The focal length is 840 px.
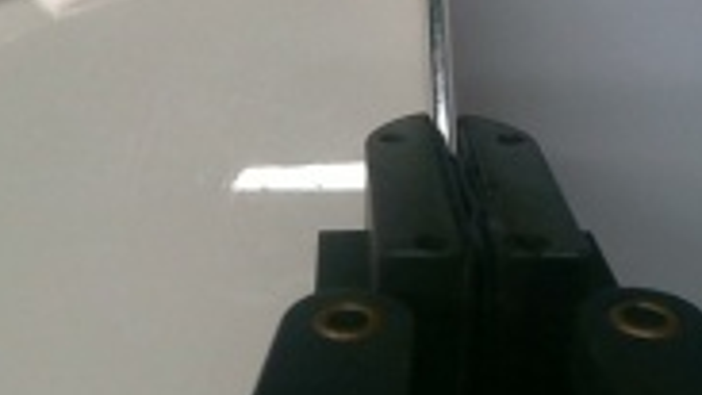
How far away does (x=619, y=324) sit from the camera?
0.07 metres

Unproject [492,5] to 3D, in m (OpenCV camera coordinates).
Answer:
(0.026, -0.035, 0.150)

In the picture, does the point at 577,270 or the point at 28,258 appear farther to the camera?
the point at 28,258

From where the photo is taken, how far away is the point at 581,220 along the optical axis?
0.419ft

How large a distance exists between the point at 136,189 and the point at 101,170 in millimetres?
12

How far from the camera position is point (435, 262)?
0.08 metres

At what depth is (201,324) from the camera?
0.419 ft

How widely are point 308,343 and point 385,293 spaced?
1.1 centimetres

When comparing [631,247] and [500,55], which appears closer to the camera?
[631,247]

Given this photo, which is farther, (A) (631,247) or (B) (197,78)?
(B) (197,78)

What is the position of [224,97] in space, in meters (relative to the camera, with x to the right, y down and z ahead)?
(-0.024, -0.019, 0.160)

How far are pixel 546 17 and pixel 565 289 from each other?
8.2cm

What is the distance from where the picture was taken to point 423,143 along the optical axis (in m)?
0.10

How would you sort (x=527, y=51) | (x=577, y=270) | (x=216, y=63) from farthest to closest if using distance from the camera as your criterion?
(x=216, y=63)
(x=527, y=51)
(x=577, y=270)

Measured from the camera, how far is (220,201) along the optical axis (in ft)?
0.47

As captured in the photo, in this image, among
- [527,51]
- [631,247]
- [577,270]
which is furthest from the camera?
[527,51]

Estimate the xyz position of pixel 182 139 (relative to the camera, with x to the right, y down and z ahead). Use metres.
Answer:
(-0.032, -0.011, 0.159)

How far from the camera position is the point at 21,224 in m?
0.17

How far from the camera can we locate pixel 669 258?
0.12 m

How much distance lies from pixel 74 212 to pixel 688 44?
4.55 inches

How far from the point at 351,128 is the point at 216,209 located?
27 millimetres

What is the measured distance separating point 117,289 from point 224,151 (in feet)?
0.10

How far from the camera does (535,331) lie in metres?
0.08
